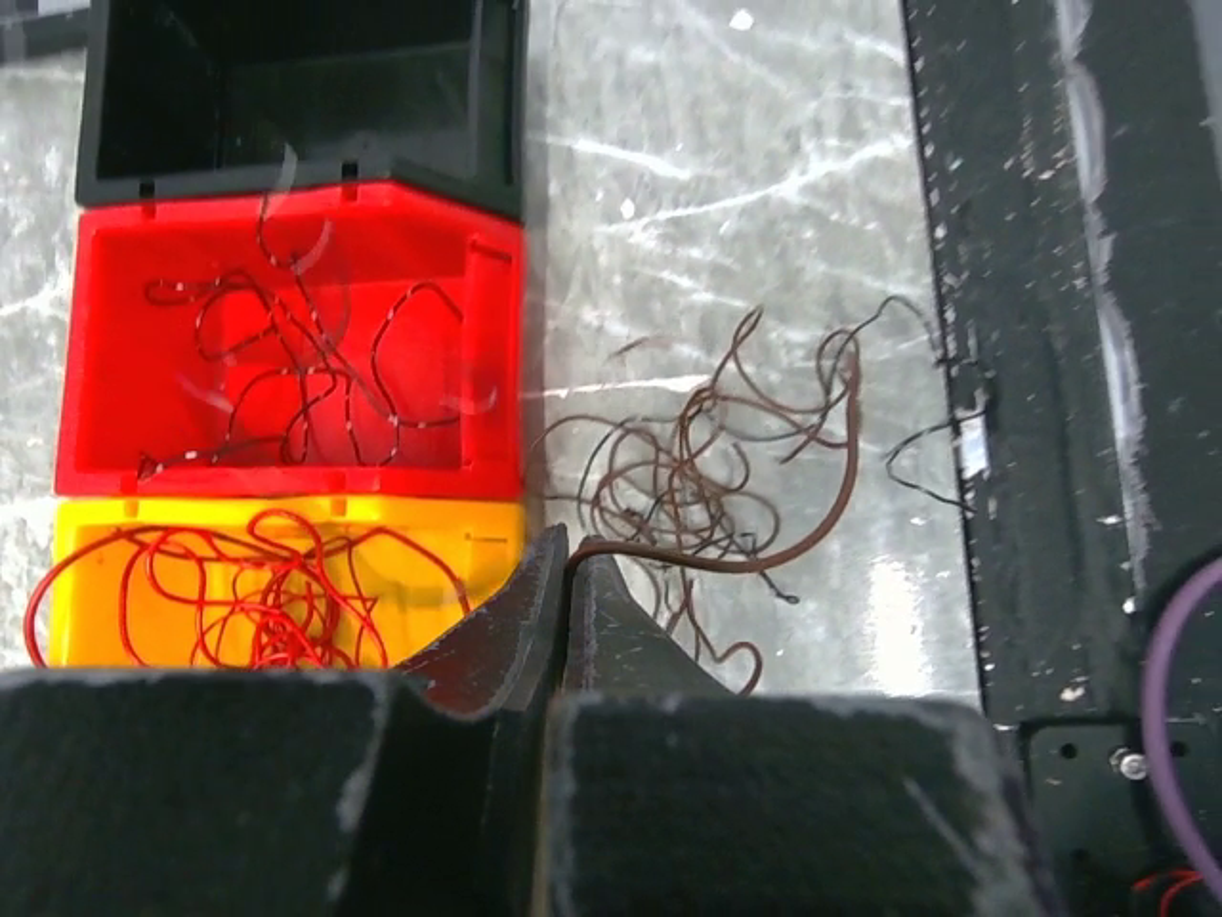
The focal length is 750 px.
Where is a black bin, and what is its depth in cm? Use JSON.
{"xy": [214, 96], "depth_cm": 38.0}
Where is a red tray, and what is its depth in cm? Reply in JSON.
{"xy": [184, 400], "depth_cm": 35.1}
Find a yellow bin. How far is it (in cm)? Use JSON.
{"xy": [478, 539], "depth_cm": 30.4}
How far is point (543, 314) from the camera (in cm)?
35.5
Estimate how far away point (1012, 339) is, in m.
0.322
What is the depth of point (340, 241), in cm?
31.7
